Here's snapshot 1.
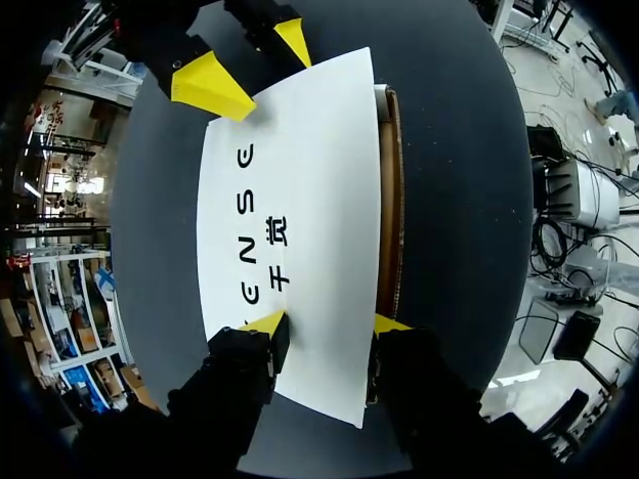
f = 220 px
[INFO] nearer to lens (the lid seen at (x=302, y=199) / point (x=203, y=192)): the lid seen at (x=302, y=199)
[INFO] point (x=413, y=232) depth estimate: 13.1 centimetres
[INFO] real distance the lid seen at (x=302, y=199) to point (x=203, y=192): 9.3 centimetres
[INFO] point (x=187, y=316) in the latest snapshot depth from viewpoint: 21.7 centimetres
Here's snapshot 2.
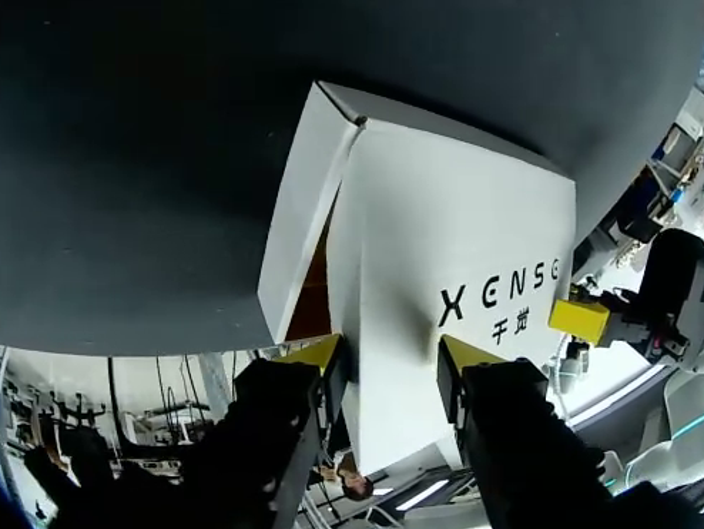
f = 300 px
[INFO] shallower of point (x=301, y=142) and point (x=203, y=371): point (x=301, y=142)
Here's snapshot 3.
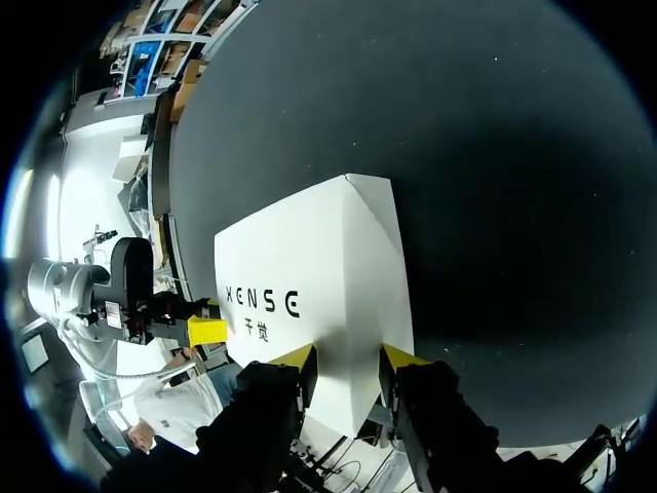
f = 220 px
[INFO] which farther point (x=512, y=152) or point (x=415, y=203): point (x=415, y=203)
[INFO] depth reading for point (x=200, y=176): 32.7 centimetres
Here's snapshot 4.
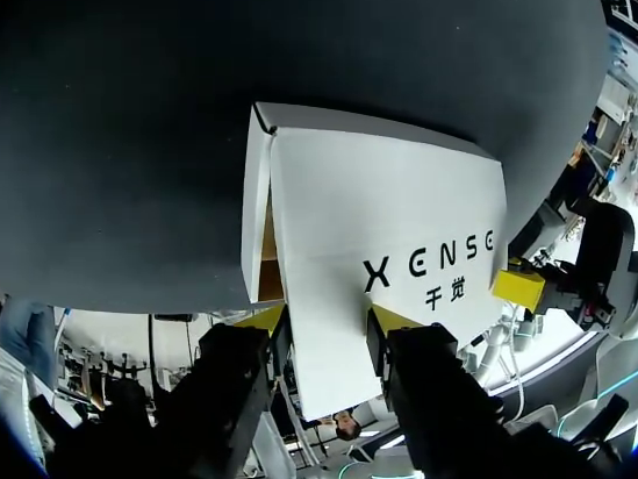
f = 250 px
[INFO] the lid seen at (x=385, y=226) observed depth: 11.5 centimetres
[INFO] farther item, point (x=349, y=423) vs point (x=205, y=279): point (x=349, y=423)
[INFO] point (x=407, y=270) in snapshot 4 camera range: 12.6 centimetres
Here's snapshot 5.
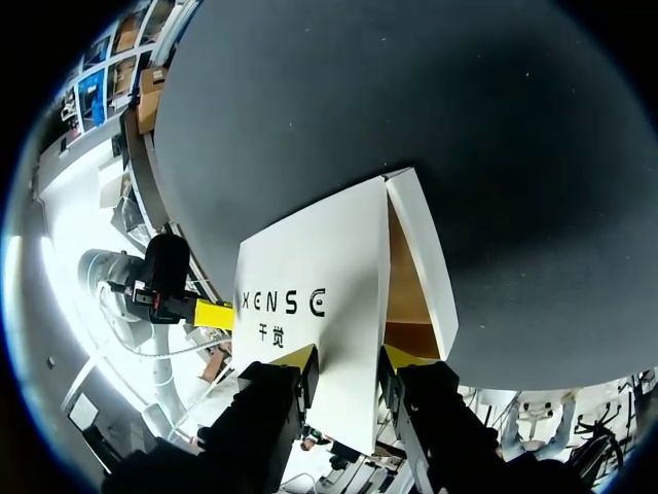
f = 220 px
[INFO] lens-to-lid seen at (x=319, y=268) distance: 13.8 centimetres
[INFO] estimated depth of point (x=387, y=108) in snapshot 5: 11.1 centimetres
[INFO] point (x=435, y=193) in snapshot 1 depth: 12.4 centimetres
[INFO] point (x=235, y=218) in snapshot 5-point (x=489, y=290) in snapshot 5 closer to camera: point (x=489, y=290) in snapshot 5
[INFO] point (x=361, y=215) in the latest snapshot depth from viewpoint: 11.7 centimetres
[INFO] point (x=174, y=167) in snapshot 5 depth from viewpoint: 36.9 centimetres
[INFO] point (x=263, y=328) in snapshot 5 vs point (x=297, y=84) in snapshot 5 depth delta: 5.6 centimetres
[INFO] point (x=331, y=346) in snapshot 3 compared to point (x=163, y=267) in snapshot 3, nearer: point (x=331, y=346) in snapshot 3
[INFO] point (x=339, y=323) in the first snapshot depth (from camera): 9.5 centimetres
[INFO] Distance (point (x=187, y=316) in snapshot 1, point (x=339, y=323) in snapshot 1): 21.7 centimetres
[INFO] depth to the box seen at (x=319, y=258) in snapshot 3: 10.5 centimetres
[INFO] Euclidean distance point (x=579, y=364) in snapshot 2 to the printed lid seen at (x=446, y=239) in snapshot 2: 148.4 centimetres
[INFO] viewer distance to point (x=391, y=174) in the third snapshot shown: 12.4 centimetres
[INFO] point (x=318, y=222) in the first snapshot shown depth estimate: 9.7 centimetres
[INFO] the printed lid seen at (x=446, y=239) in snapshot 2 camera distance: 10.9 centimetres
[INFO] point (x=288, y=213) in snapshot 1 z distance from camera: 10.5 centimetres
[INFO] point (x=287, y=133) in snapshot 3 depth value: 16.8 centimetres
